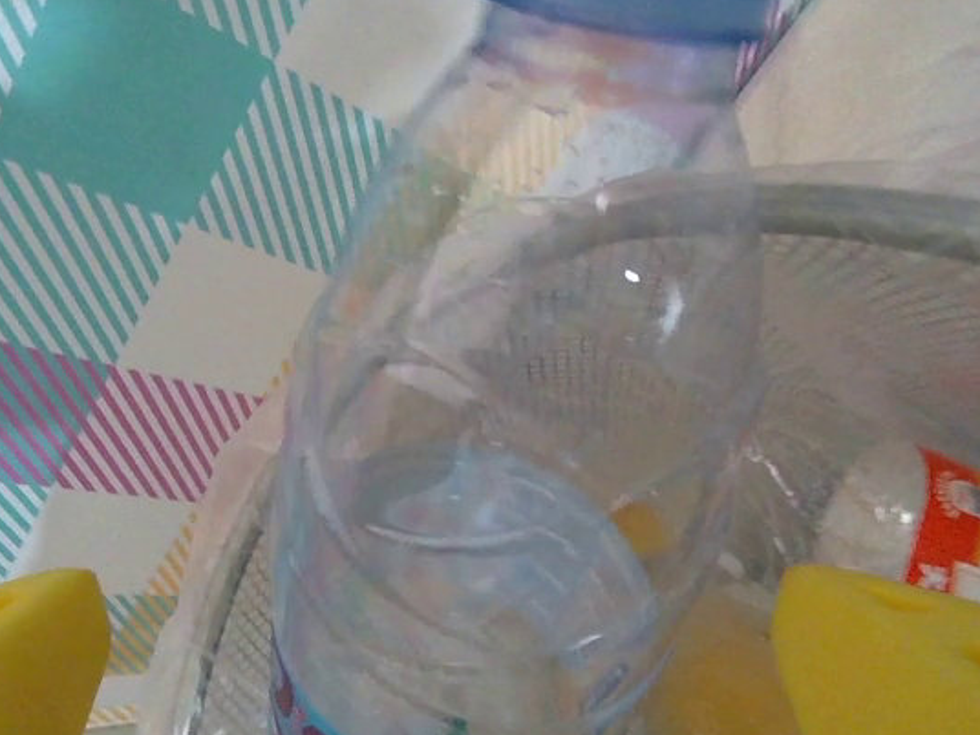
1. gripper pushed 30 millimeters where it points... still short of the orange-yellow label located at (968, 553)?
Yes.
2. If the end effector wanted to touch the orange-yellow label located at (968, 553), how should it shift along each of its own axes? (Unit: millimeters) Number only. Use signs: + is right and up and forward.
[+117, -39, +51]
